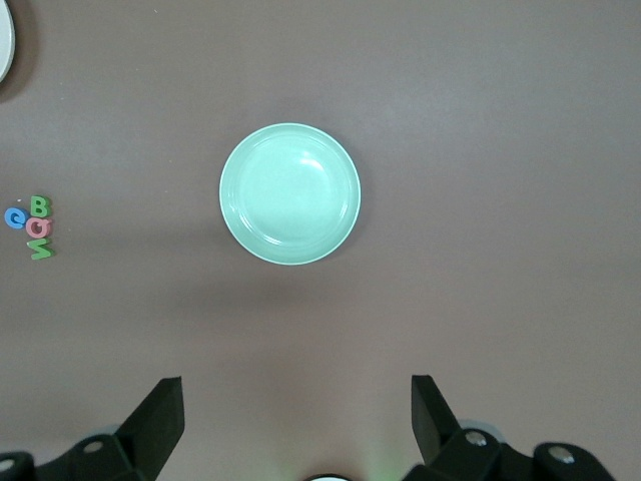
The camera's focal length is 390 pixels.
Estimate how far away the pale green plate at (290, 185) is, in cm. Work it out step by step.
True size: about 19.7 cm
Edges: (289, 123), (289, 264)
Size in the image = 264 - 123 = 141 px
Depth = focal length * true size / size in the image = 390 * 19.7 / 141 = 54.5 cm
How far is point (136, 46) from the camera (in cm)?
53.4
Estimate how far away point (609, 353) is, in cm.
59.8
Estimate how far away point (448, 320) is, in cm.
59.8
